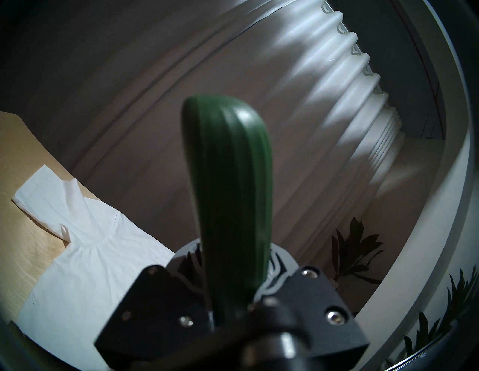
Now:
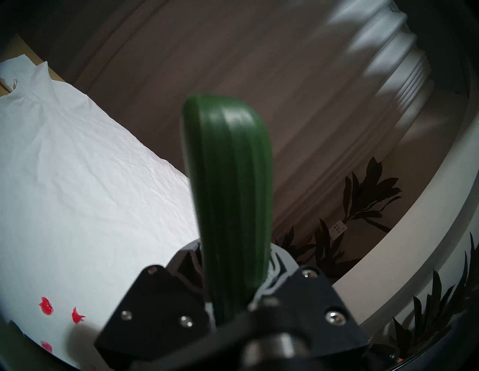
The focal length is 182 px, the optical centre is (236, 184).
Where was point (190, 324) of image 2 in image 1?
on the gripper
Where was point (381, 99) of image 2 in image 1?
[356, 161]
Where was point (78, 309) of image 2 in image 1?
out of view
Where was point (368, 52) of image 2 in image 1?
[343, 123]
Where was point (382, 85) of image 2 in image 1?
[356, 150]
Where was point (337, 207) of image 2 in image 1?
[326, 262]
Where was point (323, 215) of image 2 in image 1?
hidden
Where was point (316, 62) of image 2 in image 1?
[298, 140]
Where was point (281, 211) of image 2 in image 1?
hidden
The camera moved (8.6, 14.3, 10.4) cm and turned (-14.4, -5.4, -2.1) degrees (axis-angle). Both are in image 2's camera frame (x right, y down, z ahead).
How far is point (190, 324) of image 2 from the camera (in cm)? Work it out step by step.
In image 1: it moves with the camera, so can't triangulate
Depth by eye ~ 5.3 cm
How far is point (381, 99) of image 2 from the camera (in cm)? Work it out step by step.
In image 1: (356, 161)
Lens distortion: too large to triangulate
Depth by eye ~ 118.9 cm
